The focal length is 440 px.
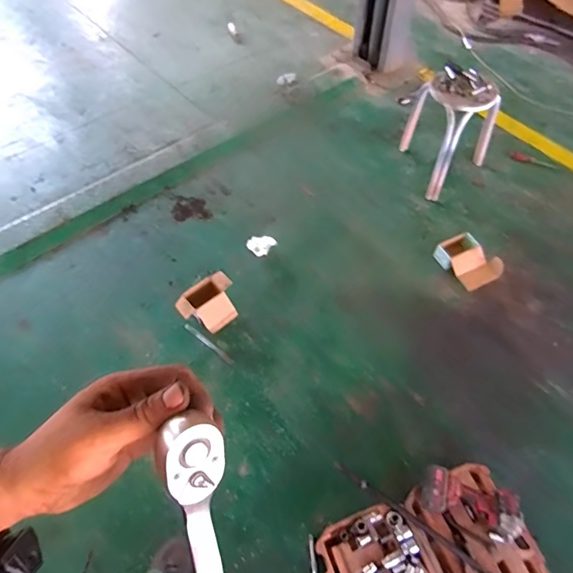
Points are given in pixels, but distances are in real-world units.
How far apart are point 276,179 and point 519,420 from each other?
1.46m

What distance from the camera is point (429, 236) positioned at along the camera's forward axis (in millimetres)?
1908

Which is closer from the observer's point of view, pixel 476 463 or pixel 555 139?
pixel 476 463

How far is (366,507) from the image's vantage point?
50.80 inches

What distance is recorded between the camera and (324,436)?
4.735 ft

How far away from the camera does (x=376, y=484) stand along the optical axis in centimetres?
132.7

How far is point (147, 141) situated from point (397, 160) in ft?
4.13

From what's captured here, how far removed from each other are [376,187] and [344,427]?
1.18 metres

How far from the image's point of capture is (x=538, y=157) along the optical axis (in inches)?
81.31

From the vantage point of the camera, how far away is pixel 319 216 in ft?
6.67

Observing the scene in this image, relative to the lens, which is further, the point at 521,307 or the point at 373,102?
the point at 373,102

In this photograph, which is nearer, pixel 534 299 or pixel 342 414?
pixel 342 414

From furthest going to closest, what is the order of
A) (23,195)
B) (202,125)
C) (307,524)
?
(202,125), (23,195), (307,524)

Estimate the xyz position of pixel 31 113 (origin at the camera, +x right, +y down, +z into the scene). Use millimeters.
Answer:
(-1355, -918, 2325)

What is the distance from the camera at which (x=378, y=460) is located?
137.6 centimetres

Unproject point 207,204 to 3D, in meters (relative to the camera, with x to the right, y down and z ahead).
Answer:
(-0.361, -0.375, 2.003)

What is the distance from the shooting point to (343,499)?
132.0cm

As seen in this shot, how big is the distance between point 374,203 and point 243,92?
3.435 ft

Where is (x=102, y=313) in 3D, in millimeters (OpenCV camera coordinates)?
(-714, 106, 1703)

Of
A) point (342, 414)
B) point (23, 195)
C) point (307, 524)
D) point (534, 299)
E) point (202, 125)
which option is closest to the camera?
point (307, 524)

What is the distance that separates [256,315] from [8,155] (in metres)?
1.52

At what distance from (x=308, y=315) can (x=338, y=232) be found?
47.3cm

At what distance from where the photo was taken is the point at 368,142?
2.27 metres
